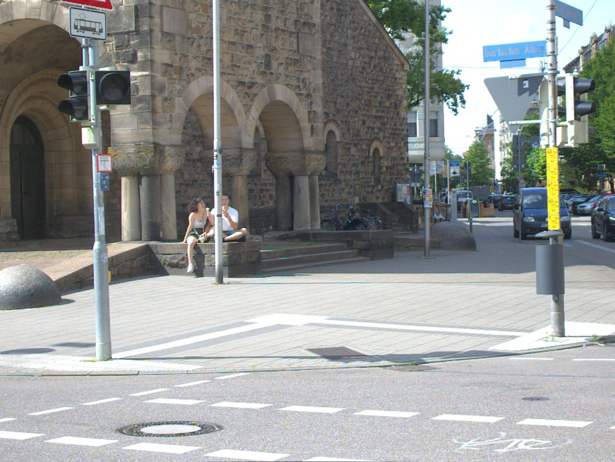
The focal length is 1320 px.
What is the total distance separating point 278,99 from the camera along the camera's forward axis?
2897cm

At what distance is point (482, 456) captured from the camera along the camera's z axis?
27.3 ft

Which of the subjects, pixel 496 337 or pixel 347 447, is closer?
pixel 347 447

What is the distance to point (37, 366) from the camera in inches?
546

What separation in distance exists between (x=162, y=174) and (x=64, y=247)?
320 centimetres

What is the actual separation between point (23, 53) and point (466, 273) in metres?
11.2

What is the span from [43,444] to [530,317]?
10.3 m

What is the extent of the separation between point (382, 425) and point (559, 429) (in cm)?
128

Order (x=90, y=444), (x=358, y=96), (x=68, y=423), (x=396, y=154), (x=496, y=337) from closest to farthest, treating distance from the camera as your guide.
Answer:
(x=90, y=444)
(x=68, y=423)
(x=496, y=337)
(x=358, y=96)
(x=396, y=154)

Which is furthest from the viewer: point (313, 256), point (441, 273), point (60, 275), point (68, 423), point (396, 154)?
point (396, 154)

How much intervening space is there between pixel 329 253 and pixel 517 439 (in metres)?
19.1

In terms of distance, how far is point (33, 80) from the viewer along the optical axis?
98.6 ft

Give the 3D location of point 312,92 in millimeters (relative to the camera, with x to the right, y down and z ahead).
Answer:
(121, -3165, 30232)

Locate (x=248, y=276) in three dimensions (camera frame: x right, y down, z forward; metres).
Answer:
(-1.07, 0.82, 23.64)

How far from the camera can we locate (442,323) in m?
17.3

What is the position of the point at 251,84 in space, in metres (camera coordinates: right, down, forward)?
(-1.20, -3.10, 28.02)

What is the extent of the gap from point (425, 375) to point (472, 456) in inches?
172

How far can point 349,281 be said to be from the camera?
74.6 feet

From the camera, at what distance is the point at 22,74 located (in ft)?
96.7

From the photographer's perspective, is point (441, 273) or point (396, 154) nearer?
point (441, 273)

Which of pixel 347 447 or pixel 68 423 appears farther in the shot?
pixel 68 423

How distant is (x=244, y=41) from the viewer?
27648 mm

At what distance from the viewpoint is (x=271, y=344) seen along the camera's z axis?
606 inches
